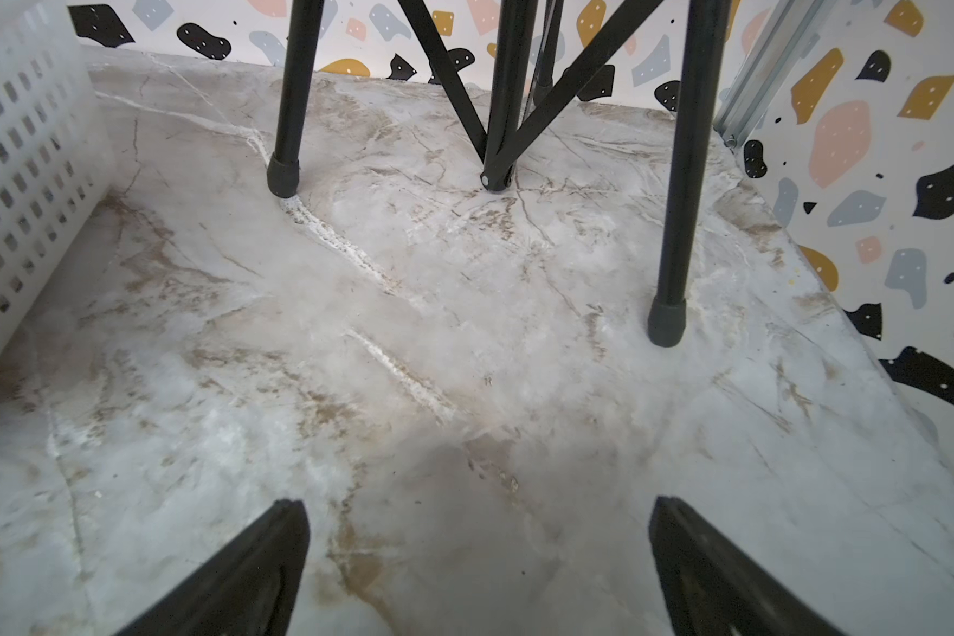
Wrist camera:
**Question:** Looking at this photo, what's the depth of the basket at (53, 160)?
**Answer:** 7.0 inches

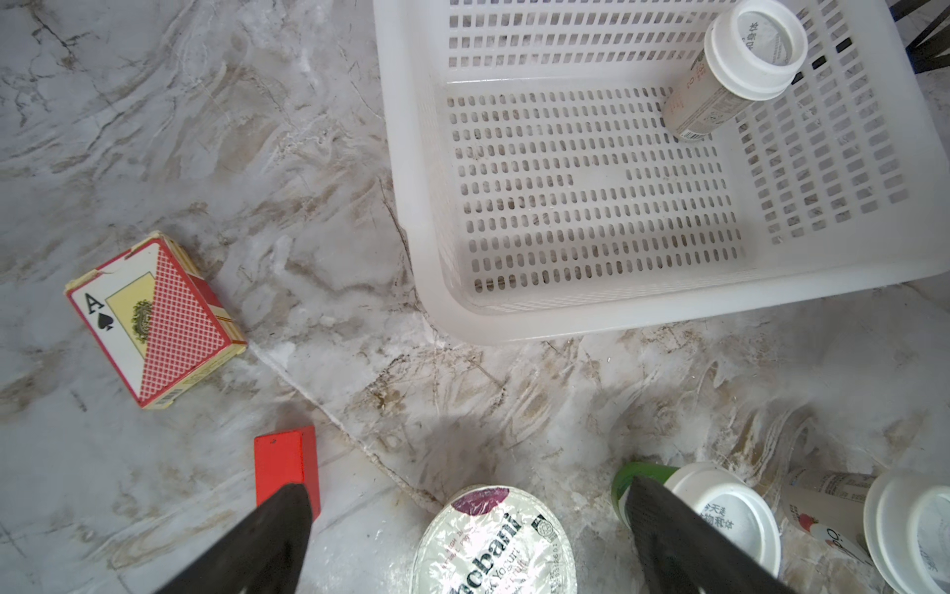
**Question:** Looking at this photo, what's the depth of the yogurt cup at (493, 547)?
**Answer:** 7.4 inches

